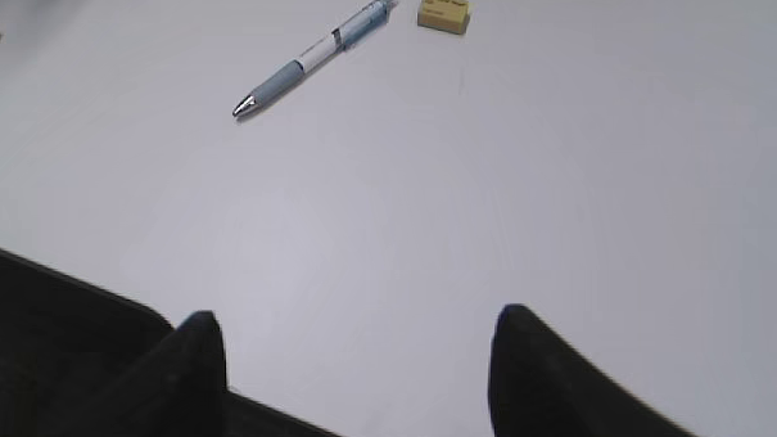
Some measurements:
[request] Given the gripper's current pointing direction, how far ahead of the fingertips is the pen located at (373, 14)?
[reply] 34.7 cm
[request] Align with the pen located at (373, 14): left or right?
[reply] right
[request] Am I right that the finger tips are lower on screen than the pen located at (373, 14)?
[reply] yes
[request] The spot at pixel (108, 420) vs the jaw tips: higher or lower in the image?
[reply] lower
